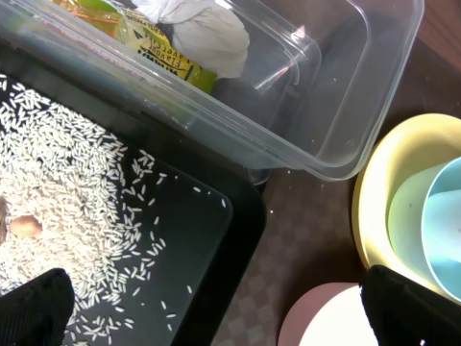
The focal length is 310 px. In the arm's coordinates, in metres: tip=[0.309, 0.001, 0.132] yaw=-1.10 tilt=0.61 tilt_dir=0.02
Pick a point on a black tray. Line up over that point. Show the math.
Black tray: pixel (226, 240)
Where the gripper would land: (157, 236)
Error right in the image ~ 0.052 m
Error up in the image ~ -0.004 m
Image right, in the arm's axes = (cos(yaw), sin(yaw)) = (cos(-1.10), sin(-1.10)) = (0.454, -0.891)
Image up, in the arm's axes = (-sin(yaw), cos(yaw)) = (0.891, 0.454)
Move = error right * image right + error up * image up = 0.052 * (0.454, -0.891) + (-0.004) * (0.891, 0.454) = (0.020, -0.048) m
Goal = tip + move = (0.309, 0.001) + (0.020, -0.048) = (0.329, -0.047) m
Length of the move = sqrt(0.020**2 + (-0.048)**2) = 0.052 m
Lined up to begin with (within 0.02 m)? 0.052 >= 0.02, so no
